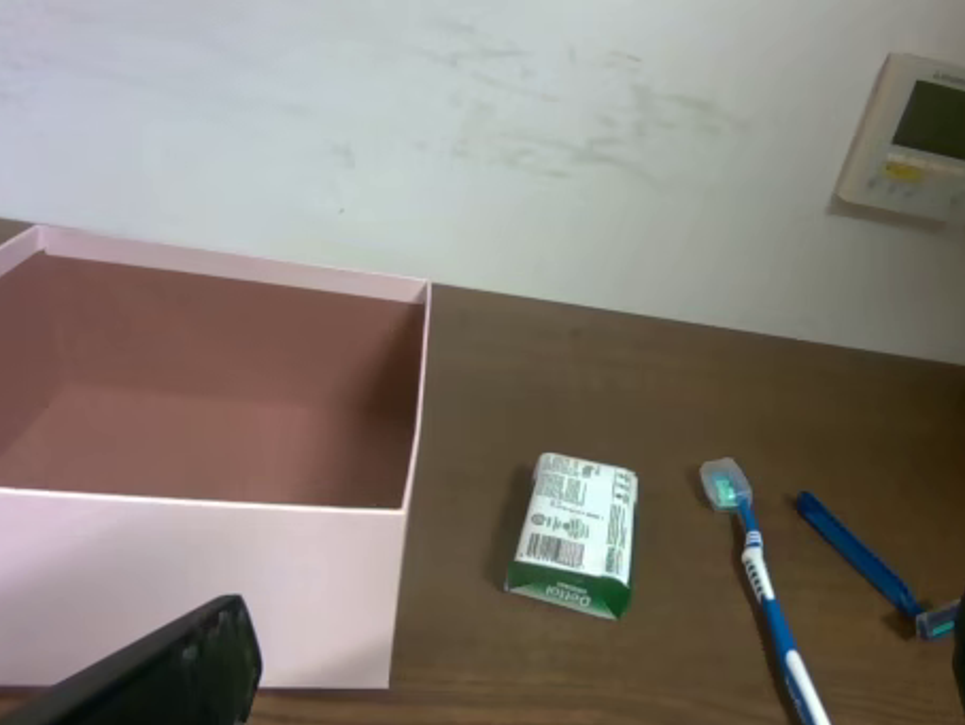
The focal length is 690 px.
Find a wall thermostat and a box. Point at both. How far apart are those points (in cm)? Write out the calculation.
Wall thermostat: at (940, 124), depth ≈ 58.5 cm
Box: at (171, 390), depth ≈ 39.4 cm
Gap across the image ≈ 58.6 cm
Depth gap = 58.5 − 39.4 = 19.1 cm
Distance = √(gap across the image² + depth gap²) = √(58.6² + 19.1²) = 61.6 cm
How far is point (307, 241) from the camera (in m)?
0.584
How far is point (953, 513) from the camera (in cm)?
47.1
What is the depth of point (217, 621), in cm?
8.7
